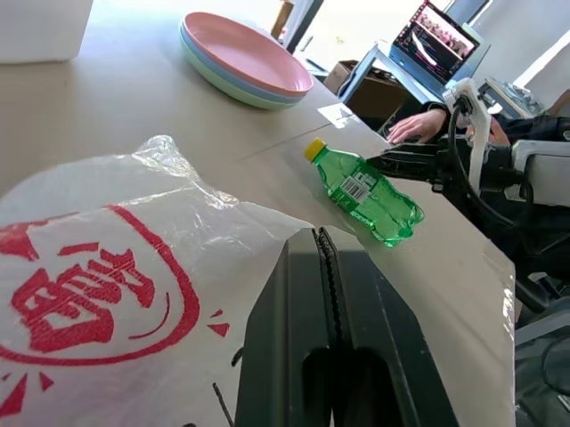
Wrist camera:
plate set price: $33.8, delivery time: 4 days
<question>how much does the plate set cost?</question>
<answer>the plate set costs $33.8.</answer>
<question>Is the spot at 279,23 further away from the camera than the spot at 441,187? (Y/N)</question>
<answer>Y</answer>
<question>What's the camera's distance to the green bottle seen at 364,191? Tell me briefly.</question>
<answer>That's 39.8 centimeters.</answer>
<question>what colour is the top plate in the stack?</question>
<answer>the top plate is pink.</answer>
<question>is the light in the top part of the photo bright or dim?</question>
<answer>it's bright, with some areas looking washed out.</answer>
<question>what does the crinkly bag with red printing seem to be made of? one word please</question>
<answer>plastic</answer>
